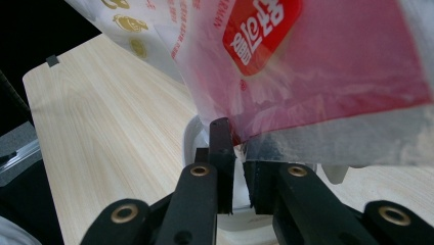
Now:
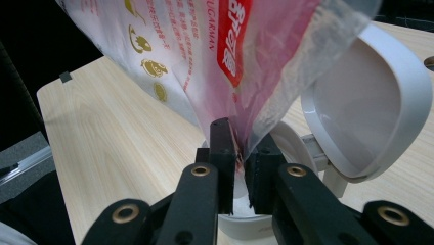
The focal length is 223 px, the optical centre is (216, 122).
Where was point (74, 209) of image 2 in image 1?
[60, 198]
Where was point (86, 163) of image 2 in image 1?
[73, 150]
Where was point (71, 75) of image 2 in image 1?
[58, 58]
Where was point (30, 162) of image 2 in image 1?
[28, 150]
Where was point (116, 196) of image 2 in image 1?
[104, 184]
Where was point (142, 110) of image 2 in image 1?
[132, 94]
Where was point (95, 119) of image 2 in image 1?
[83, 105]
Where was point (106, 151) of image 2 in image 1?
[95, 137]
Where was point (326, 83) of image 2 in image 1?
hidden
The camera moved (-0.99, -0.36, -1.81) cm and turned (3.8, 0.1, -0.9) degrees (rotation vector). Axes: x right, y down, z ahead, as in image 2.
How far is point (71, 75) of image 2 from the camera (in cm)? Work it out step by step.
Same point in image 1: (58, 58)
Lens distortion: small
With the camera's turn undone = (58, 58) rotated by (-3.8, -0.1, 0.9) degrees = (61, 71)
Parallax in x = 61 - 71 = -10 px
Pixels from centre = 61 - 216 = -155 px
Depth = (focal length × move right - pixels from centre × move ahead) / parallax = (223 × (-0.99) - (-155) × (-1.81)) / (-10) = (-220.77 - 280.55) / (-10) = -501.32 / (-10) = 50.1 cm
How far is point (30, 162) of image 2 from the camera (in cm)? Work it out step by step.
Same point in image 1: (28, 150)
Lens distortion: small
With the camera's turn undone = (28, 150) rotated by (-3.8, -0.1, 0.9) degrees = (25, 162)
Parallax in x = 25 - 30 = -5 px, too small to triangulate
Depth by eye ≈ 120.5 cm
